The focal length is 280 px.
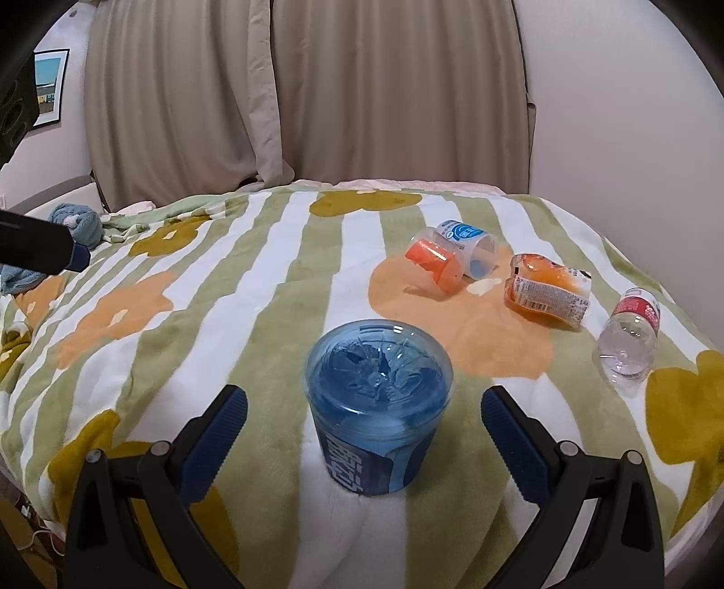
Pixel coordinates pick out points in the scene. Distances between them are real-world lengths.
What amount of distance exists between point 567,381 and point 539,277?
97 mm

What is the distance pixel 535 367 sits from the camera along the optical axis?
0.19 meters

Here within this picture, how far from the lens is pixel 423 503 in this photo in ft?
0.43

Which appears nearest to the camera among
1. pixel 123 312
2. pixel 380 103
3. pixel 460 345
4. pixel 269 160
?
pixel 460 345

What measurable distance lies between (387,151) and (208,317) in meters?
0.94

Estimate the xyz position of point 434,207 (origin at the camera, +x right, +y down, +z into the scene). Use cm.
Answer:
(13.9, -17.5, 47.0)

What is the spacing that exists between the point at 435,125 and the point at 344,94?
0.37m

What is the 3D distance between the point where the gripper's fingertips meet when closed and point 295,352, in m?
0.13

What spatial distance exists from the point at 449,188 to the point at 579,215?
0.44 m

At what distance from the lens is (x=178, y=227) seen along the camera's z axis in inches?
24.15

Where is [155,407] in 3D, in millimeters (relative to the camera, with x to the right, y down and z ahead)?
(-171, 87, 178)

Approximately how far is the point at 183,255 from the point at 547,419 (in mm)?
601

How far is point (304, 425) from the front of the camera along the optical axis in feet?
0.60

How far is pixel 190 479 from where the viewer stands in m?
0.06

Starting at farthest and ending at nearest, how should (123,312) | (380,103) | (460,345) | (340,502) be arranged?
(380,103) > (123,312) > (460,345) > (340,502)

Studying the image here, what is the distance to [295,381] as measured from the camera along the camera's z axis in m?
0.22

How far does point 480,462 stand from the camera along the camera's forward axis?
5.49 inches

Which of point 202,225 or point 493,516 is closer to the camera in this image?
point 493,516

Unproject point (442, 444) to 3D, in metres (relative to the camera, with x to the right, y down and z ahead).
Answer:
(0.053, 0.087, 0.153)

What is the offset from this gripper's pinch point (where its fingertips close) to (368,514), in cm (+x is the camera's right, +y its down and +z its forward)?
(0.5, 8.8, 0.1)

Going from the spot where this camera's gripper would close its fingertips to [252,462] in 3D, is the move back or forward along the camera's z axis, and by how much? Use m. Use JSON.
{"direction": "forward", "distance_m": 0.032}

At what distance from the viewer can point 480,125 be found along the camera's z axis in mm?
845

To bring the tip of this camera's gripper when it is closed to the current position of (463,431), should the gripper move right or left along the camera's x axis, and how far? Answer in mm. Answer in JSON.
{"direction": "right", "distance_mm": 66}

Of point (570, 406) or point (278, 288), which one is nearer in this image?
point (570, 406)

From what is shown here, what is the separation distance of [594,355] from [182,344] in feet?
1.34

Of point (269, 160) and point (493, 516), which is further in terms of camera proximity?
point (269, 160)

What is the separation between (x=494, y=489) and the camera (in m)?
0.13
